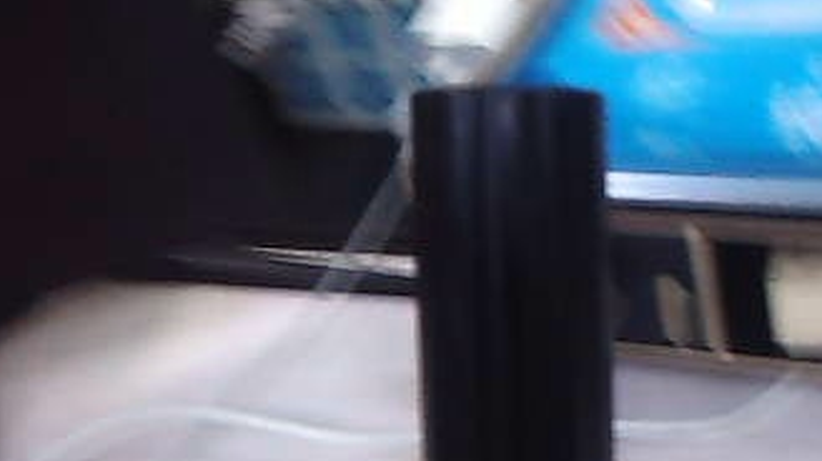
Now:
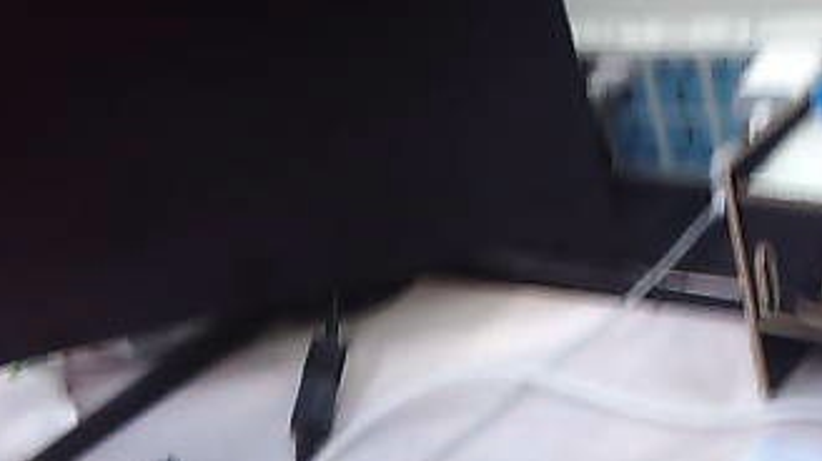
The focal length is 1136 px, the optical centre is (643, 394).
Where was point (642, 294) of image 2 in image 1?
[334, 288]
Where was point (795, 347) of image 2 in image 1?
hidden
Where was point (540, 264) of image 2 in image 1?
[208, 255]
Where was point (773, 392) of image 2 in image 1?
hidden
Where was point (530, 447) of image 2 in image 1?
out of view
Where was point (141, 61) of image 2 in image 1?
out of view
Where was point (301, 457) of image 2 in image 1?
out of view
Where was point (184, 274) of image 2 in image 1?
out of view
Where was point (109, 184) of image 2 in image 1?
out of view
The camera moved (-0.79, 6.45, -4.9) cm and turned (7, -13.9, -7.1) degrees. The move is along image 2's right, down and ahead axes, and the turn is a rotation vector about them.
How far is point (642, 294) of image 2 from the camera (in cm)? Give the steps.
In image 1: (334, 288)
Lens distortion: small
Without the rotation = (334, 288) rotated by (-7, 13.9, 7.1) degrees = (624, 409)
Shift in y = 409 - 294 = 115 px
Pixels from centre = 409 - 394 = 15 px
Depth = (focal length * move down - pixels from centre * move ahead) / shift = (1136 * 6.45 - 15 * (-4.9)) / 115 = (7327.2 - (-73.5)) / 115 = 7400.7 / 115 = 64.4 cm
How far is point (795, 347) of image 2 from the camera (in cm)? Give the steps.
In image 1: hidden, so can't triangulate
Estimated depth ≈ 54.9 cm
